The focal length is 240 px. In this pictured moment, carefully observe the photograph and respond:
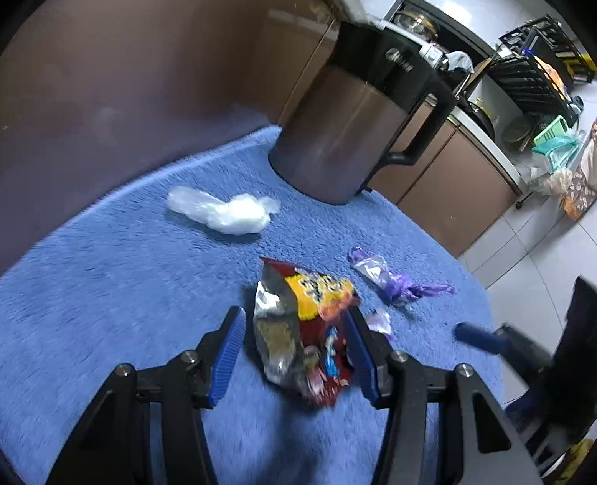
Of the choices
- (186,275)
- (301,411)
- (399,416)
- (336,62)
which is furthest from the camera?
(336,62)

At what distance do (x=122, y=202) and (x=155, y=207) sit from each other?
3.4cm

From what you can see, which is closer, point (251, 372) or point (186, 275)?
point (251, 372)

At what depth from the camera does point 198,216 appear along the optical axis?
0.594ft

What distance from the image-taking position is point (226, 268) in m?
0.179

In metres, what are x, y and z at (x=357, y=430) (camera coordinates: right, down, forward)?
(0.045, 0.140, 0.131)

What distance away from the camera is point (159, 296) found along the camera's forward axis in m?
0.138

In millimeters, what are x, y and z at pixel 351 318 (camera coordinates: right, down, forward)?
(26, 37, 108)

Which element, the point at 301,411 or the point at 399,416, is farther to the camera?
the point at 301,411

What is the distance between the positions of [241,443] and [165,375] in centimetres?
8.3

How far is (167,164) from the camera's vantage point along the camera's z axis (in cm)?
22.6

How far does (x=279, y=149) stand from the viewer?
0.999 ft

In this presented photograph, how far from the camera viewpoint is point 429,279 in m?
0.318

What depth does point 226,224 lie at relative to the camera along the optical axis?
18.4cm

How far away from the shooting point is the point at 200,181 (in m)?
0.232

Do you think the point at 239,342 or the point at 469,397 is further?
the point at 239,342

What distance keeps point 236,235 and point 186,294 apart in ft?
0.249

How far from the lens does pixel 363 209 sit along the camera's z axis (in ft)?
1.180

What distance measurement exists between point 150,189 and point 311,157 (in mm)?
191

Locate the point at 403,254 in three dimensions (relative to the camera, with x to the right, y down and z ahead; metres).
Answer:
(0.156, 0.017, 0.325)

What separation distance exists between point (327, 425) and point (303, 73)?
49.5 centimetres

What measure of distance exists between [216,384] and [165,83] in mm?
222

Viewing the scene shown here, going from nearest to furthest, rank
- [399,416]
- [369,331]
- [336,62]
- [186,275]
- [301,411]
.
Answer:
[399,416]
[369,331]
[301,411]
[186,275]
[336,62]
